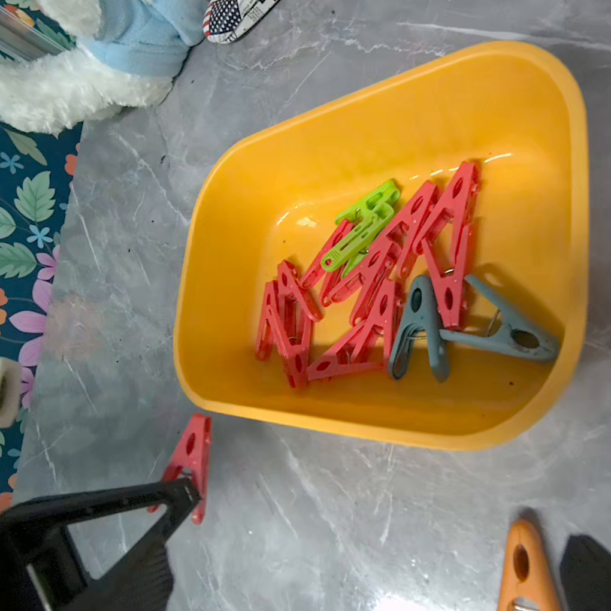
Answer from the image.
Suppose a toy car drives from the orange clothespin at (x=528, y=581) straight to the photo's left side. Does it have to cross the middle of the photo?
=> yes
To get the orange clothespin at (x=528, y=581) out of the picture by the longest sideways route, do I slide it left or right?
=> left
